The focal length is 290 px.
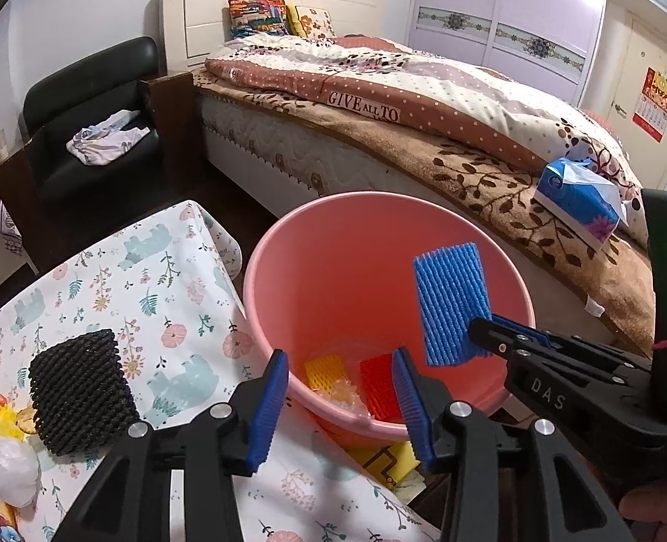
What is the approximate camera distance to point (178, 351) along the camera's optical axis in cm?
18.8

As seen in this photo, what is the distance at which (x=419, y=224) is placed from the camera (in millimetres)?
283

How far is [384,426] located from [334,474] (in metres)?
0.046

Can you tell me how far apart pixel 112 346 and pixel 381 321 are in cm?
30.2

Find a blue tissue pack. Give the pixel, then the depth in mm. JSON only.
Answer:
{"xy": [580, 199], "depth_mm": 279}

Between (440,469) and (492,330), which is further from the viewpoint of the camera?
(492,330)

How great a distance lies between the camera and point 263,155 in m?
0.790

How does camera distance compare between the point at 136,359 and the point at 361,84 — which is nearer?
the point at 136,359

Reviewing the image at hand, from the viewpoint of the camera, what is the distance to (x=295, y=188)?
0.751 meters

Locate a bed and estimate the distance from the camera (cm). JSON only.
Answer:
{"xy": [439, 152], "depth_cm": 43.6}

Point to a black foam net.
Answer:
[80,392]

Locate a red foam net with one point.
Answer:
(378, 387)

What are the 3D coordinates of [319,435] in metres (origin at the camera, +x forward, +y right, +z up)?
(0.154, -0.009, -0.098)

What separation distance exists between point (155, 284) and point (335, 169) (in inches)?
18.30

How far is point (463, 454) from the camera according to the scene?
0.185ft

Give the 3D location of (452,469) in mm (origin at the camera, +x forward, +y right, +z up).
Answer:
(60, 32, -53)

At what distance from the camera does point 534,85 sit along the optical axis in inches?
62.57

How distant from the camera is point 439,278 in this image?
0.682 feet

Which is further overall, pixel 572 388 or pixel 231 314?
pixel 231 314

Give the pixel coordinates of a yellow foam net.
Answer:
[326, 371]

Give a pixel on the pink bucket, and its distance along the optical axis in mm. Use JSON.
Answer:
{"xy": [269, 265], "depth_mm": 218}

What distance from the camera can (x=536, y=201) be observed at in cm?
35.7

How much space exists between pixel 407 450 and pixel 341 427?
255 mm
